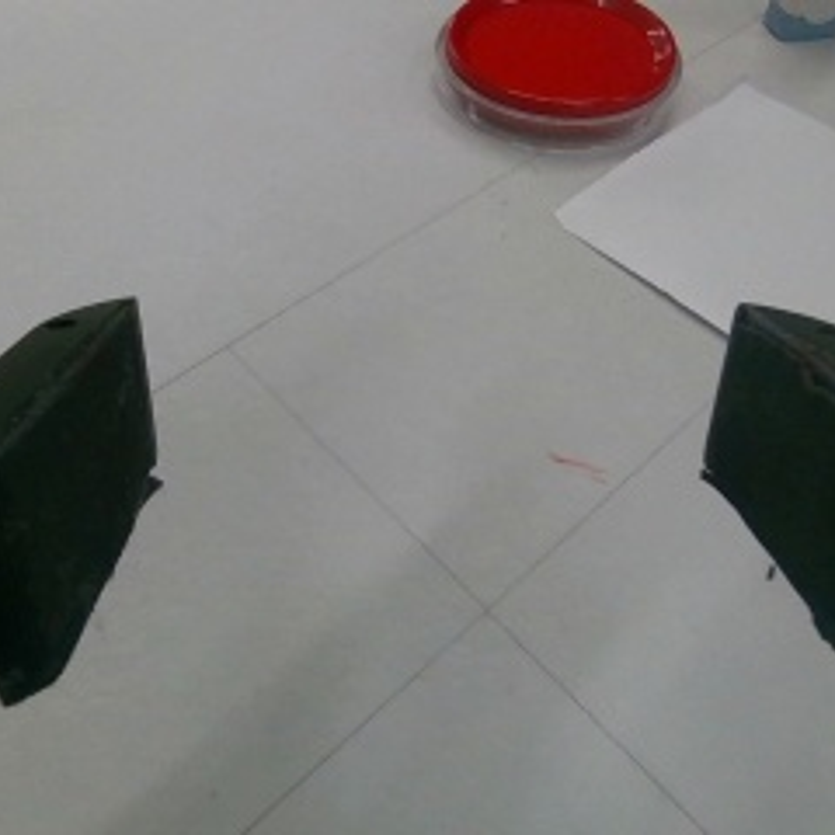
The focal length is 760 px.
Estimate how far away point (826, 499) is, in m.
0.08
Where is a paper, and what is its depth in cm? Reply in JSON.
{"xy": [760, 213], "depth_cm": 21.7}
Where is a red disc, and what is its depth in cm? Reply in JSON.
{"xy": [575, 60], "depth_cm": 24.1}
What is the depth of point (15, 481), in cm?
7.2
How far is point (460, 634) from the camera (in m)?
0.15
